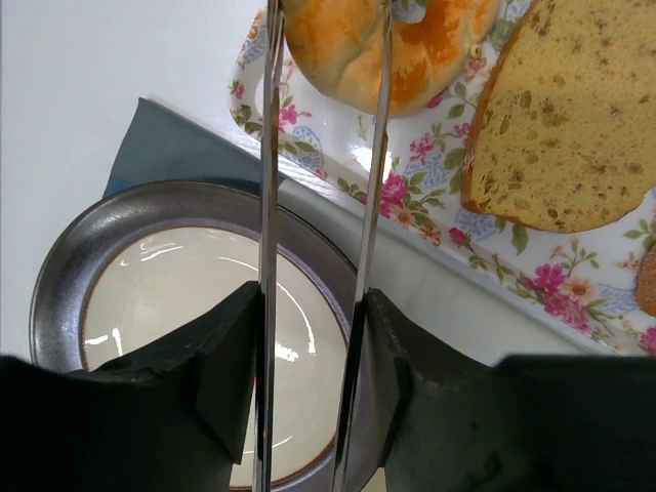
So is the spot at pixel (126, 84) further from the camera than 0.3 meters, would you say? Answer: no
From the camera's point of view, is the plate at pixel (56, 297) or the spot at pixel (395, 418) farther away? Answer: the plate at pixel (56, 297)
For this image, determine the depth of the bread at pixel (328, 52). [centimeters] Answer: It's 16.8 centimeters away.
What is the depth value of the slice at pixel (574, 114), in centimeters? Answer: Depth: 17.2 centimeters.
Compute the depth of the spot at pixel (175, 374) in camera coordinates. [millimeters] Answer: 71 millimeters from the camera.
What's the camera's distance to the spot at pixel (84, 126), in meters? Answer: About 0.243 meters from the camera.
